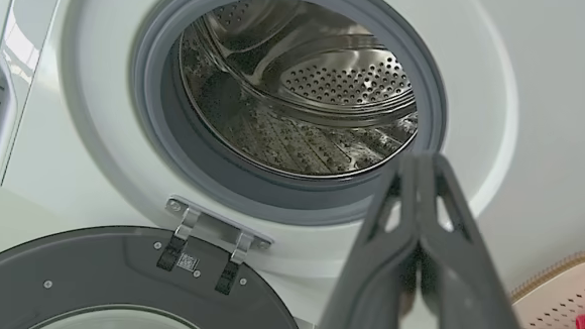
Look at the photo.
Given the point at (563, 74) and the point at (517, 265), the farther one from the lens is the point at (517, 265).
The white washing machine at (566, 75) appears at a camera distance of 44 centimeters.
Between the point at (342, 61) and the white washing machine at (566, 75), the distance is 52 centimeters.
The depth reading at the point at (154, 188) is 68 centimeters.
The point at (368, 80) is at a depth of 93 centimeters.
